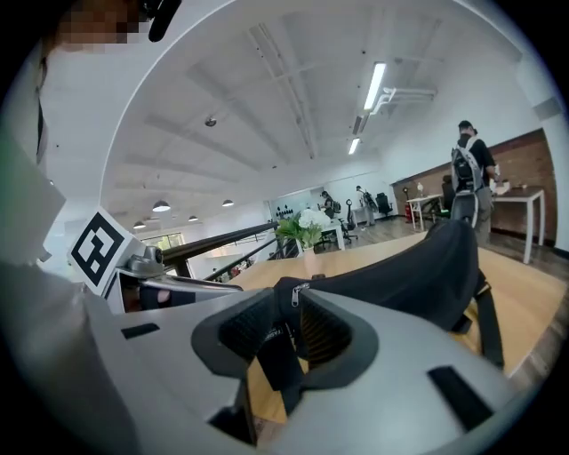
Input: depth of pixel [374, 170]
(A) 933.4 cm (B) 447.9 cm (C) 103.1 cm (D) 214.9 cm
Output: (B) 447.9 cm
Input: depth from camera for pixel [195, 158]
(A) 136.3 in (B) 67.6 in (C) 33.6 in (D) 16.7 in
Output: (A) 136.3 in
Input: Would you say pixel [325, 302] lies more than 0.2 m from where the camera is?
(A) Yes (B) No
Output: (B) No
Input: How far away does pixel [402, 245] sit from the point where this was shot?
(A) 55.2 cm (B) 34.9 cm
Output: (A) 55.2 cm
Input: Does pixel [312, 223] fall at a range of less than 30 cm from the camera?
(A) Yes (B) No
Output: (B) No
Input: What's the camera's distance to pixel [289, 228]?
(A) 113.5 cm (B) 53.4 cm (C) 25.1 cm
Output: (B) 53.4 cm
